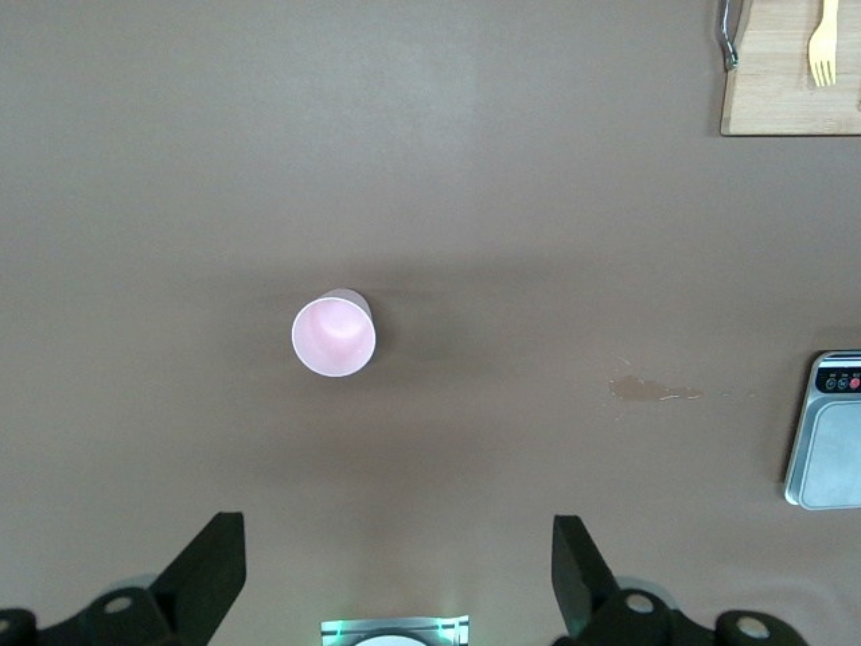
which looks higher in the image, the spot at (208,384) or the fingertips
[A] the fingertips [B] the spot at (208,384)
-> [B] the spot at (208,384)
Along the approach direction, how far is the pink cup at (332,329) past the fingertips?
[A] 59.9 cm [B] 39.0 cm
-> [B] 39.0 cm
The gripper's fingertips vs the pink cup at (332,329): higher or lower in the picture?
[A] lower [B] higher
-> [A] lower
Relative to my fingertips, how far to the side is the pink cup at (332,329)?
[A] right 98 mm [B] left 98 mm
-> [B] left 98 mm
